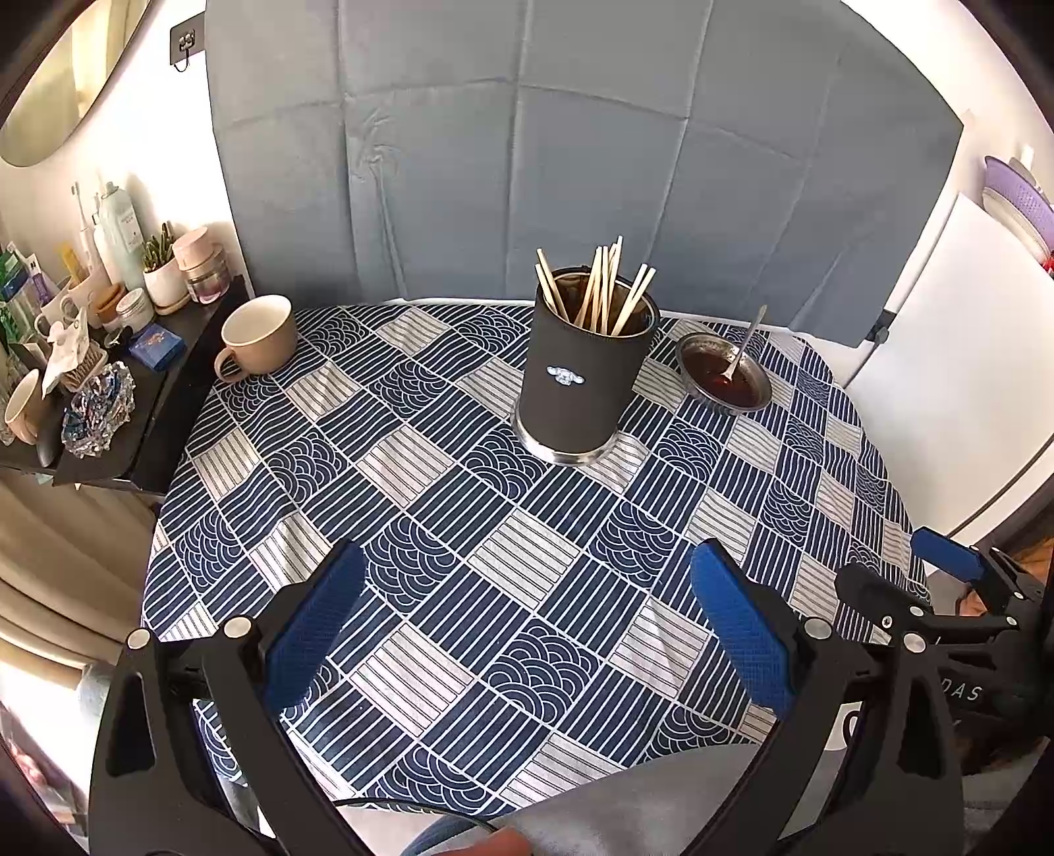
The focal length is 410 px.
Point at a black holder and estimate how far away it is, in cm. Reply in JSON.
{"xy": [580, 376], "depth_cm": 33.1}
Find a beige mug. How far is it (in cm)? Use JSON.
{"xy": [261, 319], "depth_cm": 43.6}
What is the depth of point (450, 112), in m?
0.34
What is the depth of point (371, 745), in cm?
22.8
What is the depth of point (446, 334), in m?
0.52
